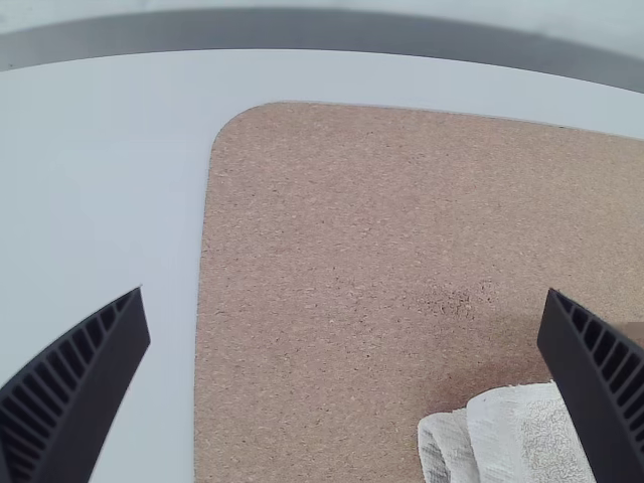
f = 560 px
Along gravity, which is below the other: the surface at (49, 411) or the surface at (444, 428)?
the surface at (444, 428)
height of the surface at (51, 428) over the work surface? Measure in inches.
around 6.8 in
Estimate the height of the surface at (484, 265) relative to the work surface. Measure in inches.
around 0.0 in
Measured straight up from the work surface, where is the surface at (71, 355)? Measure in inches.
around 6.3 in
